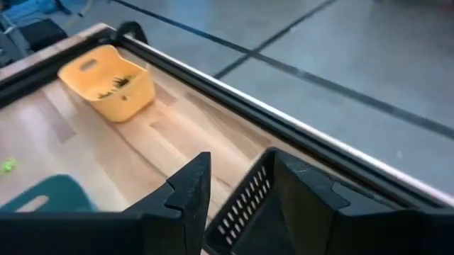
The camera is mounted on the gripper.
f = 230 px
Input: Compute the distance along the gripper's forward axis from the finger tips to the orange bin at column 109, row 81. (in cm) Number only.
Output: 34.0
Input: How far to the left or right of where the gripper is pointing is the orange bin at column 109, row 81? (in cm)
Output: 23.1 left
